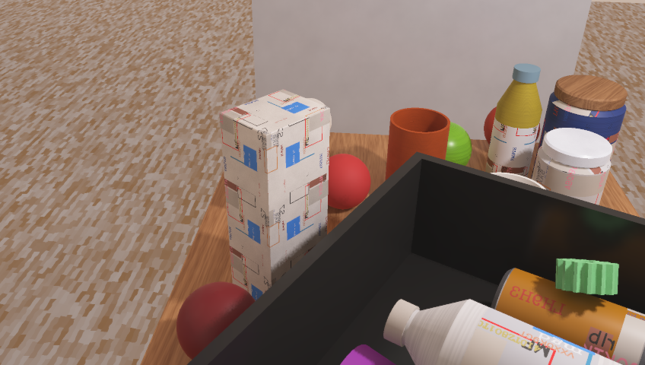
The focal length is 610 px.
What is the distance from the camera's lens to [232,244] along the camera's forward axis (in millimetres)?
576

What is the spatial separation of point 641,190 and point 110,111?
234.2 cm

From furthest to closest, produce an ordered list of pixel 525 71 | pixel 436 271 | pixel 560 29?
1. pixel 560 29
2. pixel 525 71
3. pixel 436 271

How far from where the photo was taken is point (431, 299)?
23.51 inches

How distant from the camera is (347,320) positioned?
1.824 ft

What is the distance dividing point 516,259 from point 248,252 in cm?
26.1

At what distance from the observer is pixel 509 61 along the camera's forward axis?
1.022 m

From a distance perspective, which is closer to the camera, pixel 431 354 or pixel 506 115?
pixel 431 354

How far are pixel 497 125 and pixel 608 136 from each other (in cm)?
12.5

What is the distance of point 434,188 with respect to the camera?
60.8 centimetres

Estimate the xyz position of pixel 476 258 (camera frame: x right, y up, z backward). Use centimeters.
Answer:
(15.7, -7.8, -61.8)

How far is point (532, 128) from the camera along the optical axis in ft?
2.359

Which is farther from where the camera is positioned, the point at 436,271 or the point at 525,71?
the point at 525,71

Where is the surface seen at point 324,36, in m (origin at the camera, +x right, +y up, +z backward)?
(0.003, 0.246, -1.025)

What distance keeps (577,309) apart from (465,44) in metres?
0.616

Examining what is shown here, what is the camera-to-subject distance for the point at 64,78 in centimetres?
323.0

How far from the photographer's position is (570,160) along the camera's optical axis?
2.086 feet
